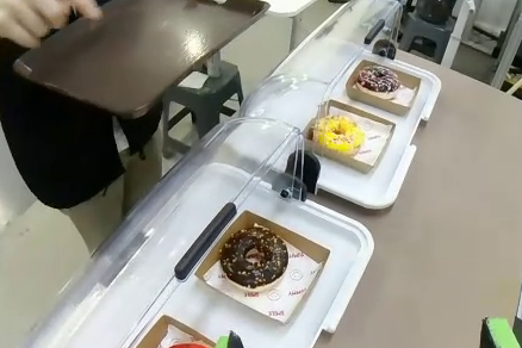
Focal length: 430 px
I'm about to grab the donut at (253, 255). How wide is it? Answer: 9.1 centimetres
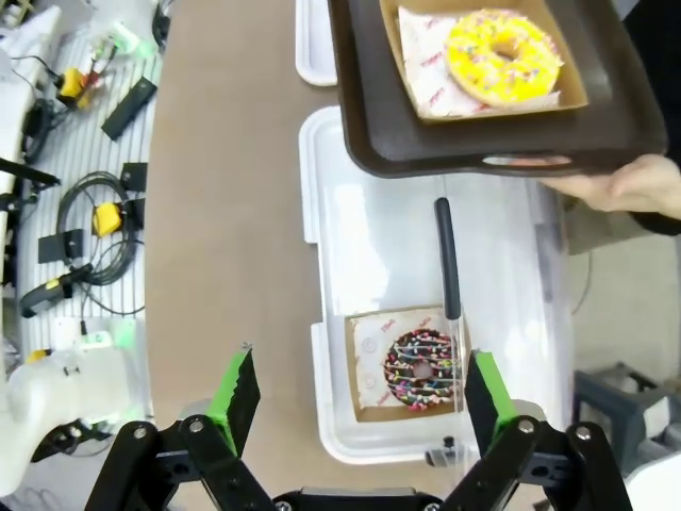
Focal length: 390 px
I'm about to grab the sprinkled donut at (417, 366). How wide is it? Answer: 7.8 centimetres
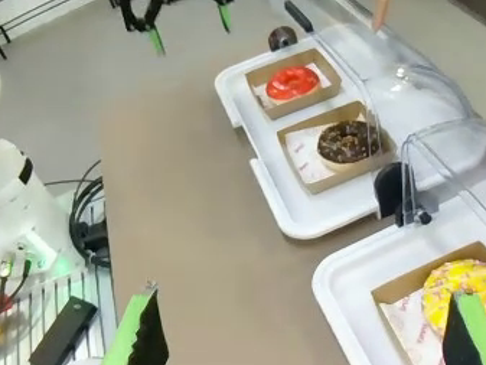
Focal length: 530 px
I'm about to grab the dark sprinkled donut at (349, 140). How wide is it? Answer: 8.8 centimetres
